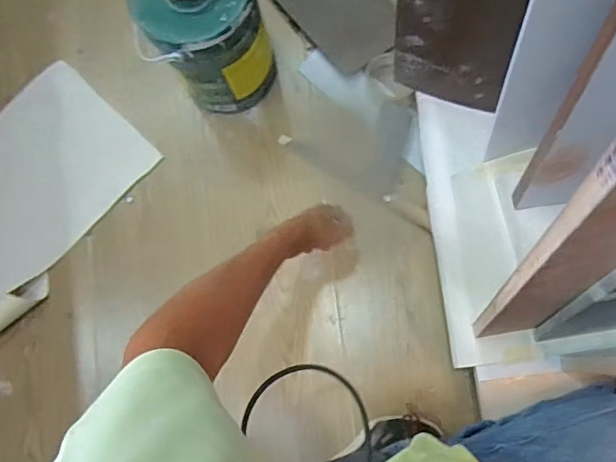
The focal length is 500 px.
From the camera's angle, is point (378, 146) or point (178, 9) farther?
point (378, 146)

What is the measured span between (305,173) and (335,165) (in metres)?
0.054

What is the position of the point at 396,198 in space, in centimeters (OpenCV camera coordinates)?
(14.5, -5.0, 81.1)

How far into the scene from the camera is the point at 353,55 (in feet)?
2.859

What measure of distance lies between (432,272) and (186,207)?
0.423 metres

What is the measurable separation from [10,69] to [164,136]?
330mm

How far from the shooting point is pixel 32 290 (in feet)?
2.804

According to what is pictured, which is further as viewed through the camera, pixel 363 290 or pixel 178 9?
pixel 363 290

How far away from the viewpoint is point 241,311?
436 mm

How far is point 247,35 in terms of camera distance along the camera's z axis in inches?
29.93

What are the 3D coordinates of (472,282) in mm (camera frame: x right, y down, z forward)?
(231, 74, 685)

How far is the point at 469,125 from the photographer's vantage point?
2.331ft

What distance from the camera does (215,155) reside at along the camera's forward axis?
88.9 centimetres

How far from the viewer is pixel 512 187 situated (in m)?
0.699

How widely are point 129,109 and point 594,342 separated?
0.849m

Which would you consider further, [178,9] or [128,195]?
[128,195]

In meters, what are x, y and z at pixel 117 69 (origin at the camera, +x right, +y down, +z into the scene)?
(-0.338, -0.282, 0.950)

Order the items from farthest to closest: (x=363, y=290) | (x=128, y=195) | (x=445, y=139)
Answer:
(x=128, y=195), (x=363, y=290), (x=445, y=139)

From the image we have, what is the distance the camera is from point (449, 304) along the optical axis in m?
0.716

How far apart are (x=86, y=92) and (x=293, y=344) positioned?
58.7 cm

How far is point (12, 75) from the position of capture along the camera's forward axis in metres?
0.980

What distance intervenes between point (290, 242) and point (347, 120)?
37.8 cm

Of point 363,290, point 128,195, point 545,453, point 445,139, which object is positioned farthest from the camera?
point 128,195
